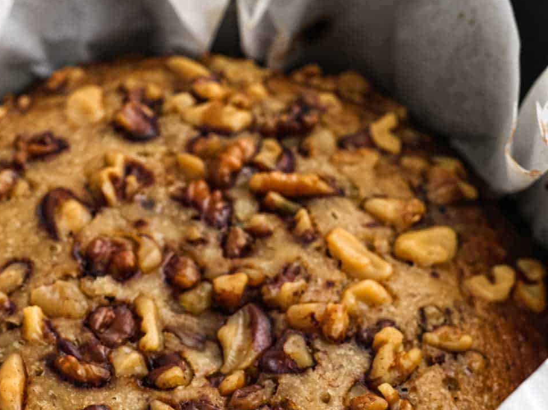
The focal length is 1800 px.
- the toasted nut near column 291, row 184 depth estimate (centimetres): 53
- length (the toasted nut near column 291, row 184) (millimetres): 25
